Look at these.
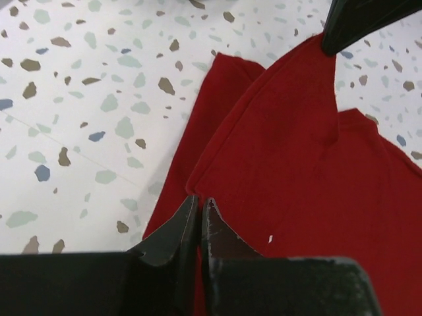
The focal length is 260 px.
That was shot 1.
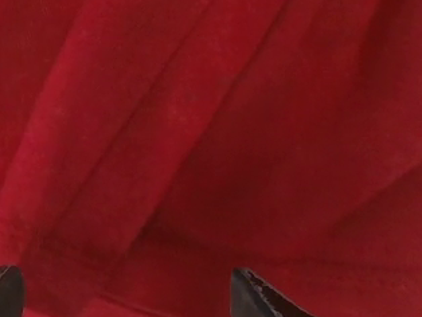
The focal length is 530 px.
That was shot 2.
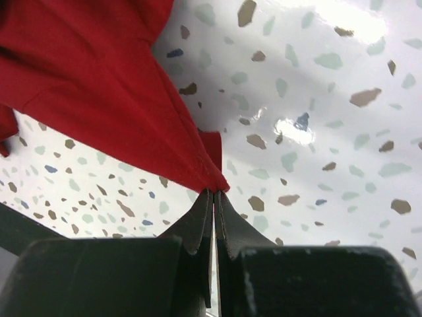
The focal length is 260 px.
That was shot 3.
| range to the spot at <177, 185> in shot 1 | 24.3 centimetres |
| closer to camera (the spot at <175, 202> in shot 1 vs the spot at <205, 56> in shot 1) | the spot at <175, 202> in shot 1 |
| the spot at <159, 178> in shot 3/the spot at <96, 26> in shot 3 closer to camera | the spot at <96, 26> in shot 3 |
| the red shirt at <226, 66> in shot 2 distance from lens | 13.6 centimetres |
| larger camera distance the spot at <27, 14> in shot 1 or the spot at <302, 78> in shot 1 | the spot at <27, 14> in shot 1 |
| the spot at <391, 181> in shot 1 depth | 29.5 centimetres |
